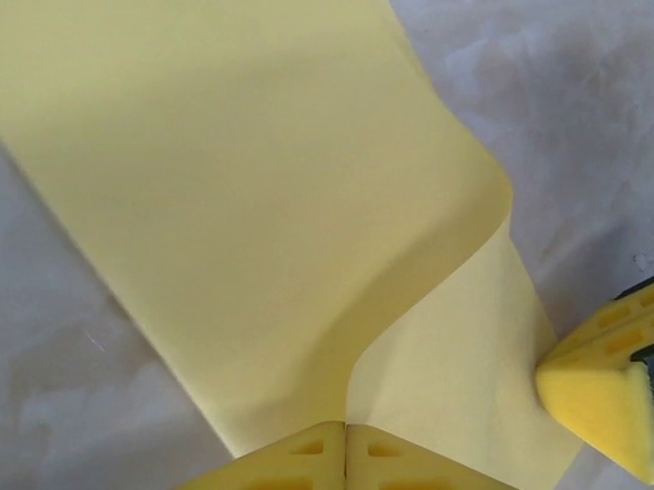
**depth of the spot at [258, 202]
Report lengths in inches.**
That's 4.5 in.

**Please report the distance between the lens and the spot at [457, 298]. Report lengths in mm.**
138 mm from the camera.

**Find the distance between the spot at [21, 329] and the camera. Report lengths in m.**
The camera is 0.090 m from the spot at [21, 329].

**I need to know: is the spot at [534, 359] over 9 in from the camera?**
No

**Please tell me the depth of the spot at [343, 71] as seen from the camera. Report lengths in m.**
0.128 m or so.

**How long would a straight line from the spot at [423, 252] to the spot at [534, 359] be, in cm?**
5.1 cm or so.

